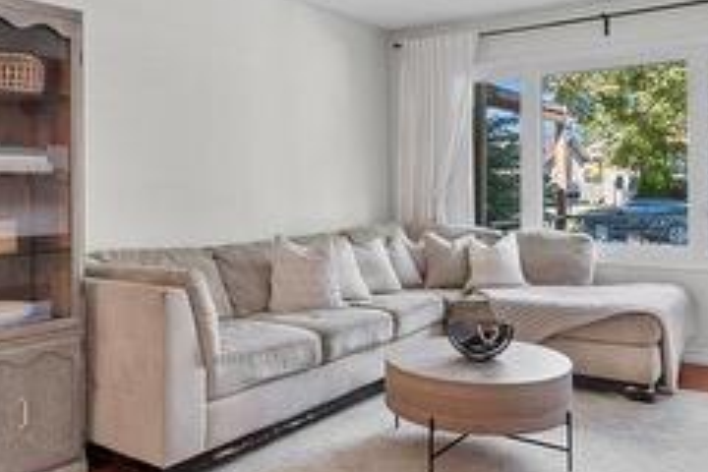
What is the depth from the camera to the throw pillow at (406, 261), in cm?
499.2
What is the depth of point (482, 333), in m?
3.018
